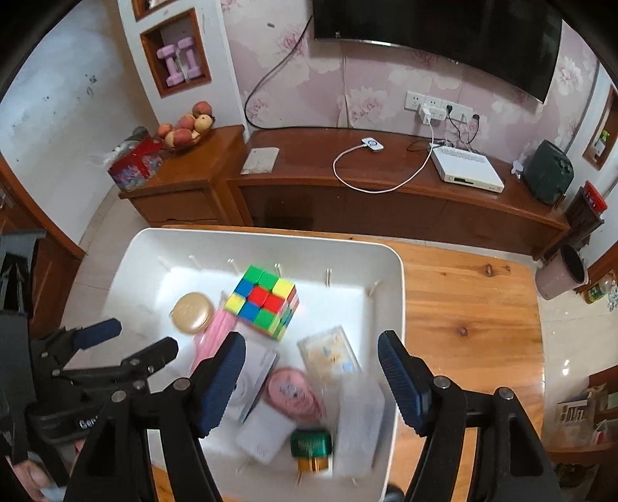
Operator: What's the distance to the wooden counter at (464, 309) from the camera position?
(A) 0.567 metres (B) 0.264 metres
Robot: B
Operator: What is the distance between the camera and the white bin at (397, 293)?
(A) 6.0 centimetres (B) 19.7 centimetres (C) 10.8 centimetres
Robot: B
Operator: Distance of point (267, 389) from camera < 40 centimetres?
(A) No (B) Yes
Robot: B
